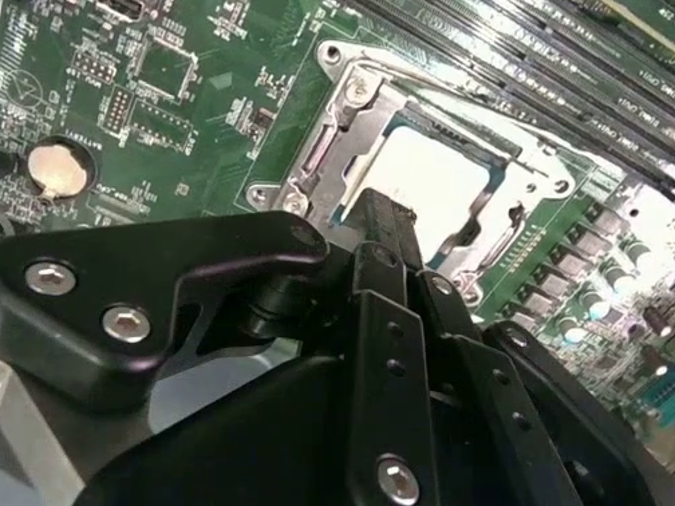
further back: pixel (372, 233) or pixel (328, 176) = pixel (328, 176)
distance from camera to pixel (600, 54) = 6.6 inches
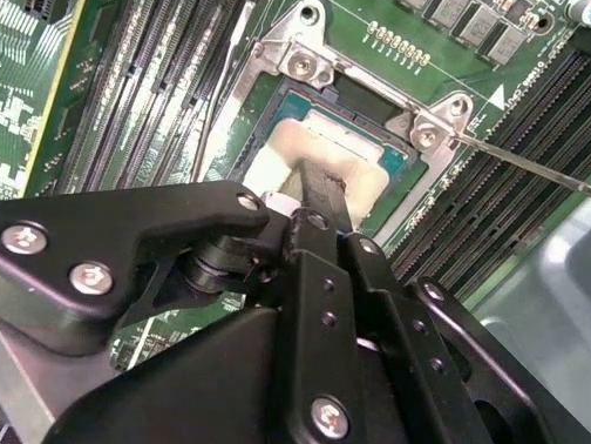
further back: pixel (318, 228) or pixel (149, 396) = pixel (318, 228)
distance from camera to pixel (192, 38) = 5.4 inches
